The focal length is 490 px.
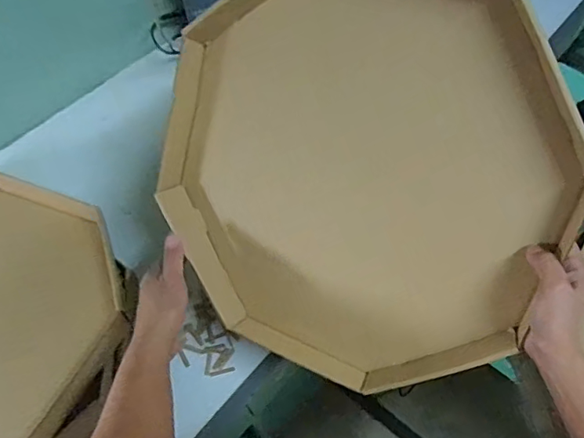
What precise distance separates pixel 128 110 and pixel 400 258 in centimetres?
57.7

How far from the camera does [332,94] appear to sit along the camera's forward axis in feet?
1.706

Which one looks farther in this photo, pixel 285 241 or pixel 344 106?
pixel 285 241

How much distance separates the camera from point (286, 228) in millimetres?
572

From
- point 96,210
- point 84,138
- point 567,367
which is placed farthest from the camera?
point 84,138

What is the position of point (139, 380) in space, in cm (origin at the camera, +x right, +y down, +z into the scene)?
(-12.6, 13.7, 43.4)

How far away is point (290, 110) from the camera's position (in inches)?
21.33

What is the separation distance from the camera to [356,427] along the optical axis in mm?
1243

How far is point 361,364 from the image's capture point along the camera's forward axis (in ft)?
1.786

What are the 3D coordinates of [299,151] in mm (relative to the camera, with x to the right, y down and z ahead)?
(11, -73, 553)

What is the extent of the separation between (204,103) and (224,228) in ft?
0.450

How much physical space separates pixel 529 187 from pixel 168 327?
1.203 feet

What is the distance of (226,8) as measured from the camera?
19.45 inches

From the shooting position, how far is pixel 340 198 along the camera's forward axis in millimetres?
551

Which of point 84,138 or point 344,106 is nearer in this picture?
point 344,106

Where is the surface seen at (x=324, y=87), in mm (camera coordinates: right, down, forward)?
(36, -136, 521)

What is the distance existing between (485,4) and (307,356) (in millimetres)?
402

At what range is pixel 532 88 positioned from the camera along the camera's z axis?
421mm

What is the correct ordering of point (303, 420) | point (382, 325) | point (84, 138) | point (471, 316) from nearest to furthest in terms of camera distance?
point (471, 316) → point (382, 325) → point (84, 138) → point (303, 420)

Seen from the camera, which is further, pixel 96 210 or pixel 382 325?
pixel 96 210

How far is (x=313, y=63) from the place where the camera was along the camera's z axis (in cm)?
51.5

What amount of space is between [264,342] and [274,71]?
0.977 feet

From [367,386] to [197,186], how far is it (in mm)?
293
